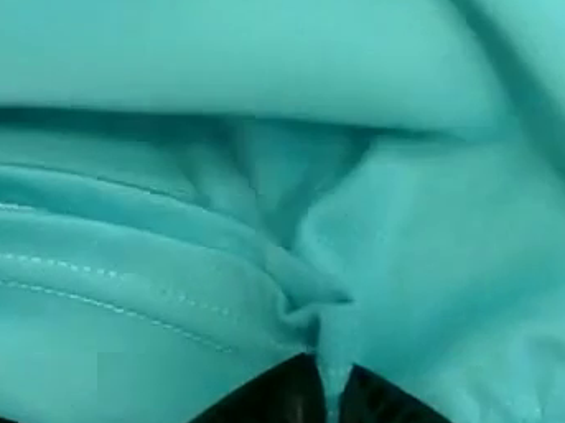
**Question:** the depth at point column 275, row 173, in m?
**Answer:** 0.156 metres, roughly.

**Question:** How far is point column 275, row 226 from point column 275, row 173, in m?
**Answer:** I'd say 0.011 metres.

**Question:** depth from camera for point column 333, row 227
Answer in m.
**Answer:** Roughly 0.149 metres.

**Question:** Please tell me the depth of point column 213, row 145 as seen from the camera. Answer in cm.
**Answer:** Approximately 15.9 centimetres.

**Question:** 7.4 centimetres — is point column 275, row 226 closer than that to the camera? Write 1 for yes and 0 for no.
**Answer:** 0

